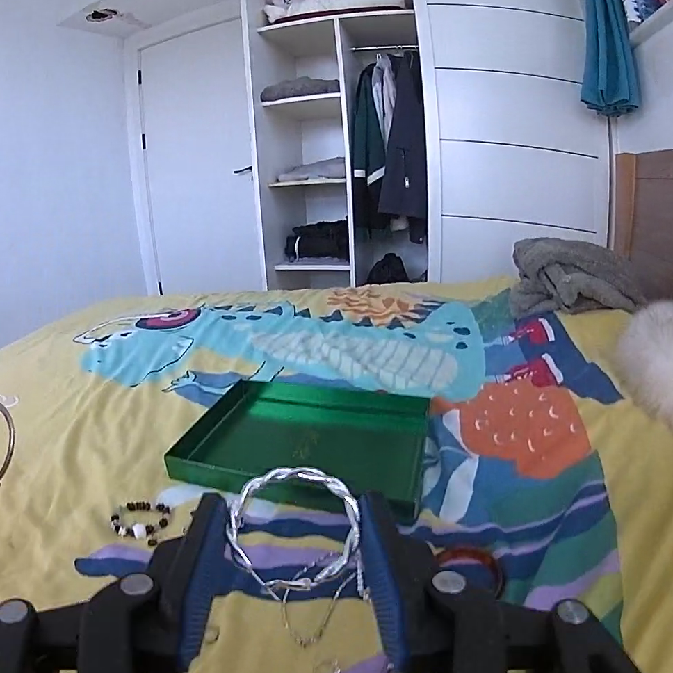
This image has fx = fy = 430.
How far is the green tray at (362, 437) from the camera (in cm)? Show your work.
True size ≈ 31.1 cm
Edges: (185, 432), (422, 459)
Size in the image = √((422 − 185)² + (459 − 432)²) = 239 px
Distance = focal length × true size / size in the image = 430 × 31.1 / 239 = 56.0 cm
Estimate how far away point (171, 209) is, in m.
2.460
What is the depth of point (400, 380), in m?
0.673
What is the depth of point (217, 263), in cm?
251.5
